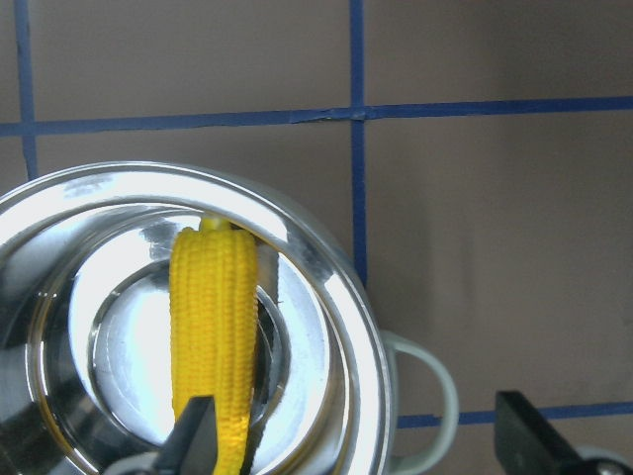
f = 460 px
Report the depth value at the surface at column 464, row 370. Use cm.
34.9 cm
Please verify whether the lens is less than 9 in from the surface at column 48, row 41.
no
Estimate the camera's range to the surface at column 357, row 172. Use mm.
336 mm
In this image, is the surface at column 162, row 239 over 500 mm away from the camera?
no
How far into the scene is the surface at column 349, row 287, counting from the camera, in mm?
219 mm
